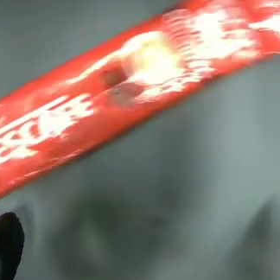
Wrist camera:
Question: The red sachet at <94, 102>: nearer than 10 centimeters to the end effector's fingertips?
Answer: Yes.

